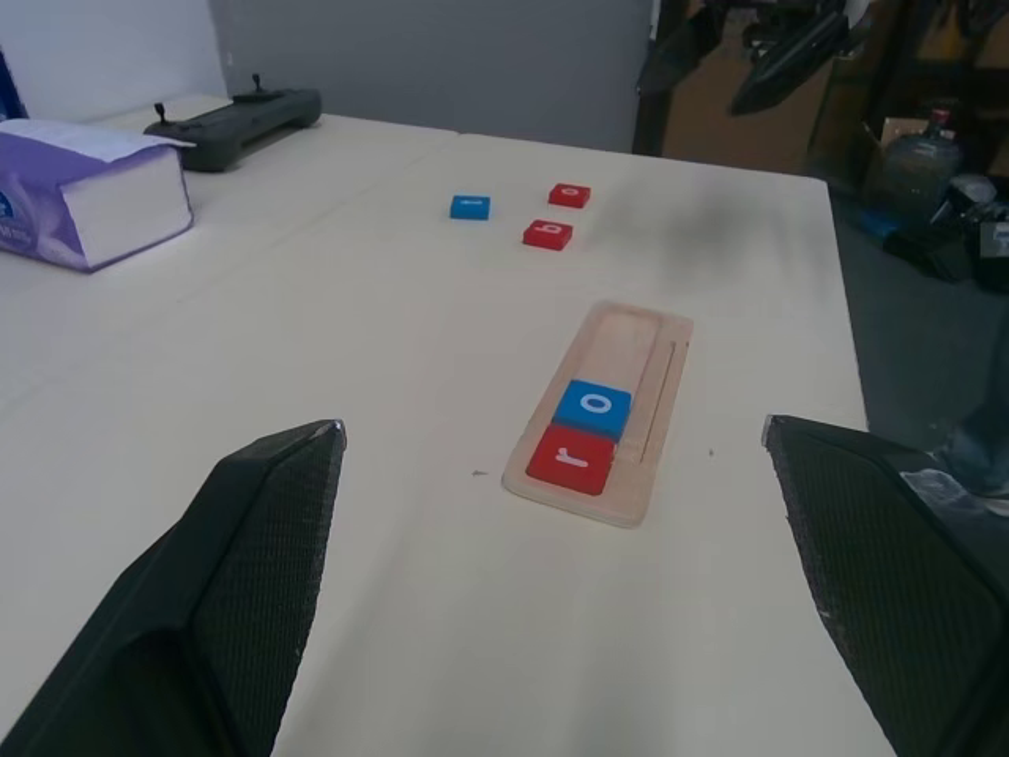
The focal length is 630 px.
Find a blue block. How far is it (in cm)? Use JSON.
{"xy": [593, 409], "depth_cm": 31.8}
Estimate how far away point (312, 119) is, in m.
0.742
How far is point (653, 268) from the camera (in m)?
0.461
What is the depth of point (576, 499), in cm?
27.2
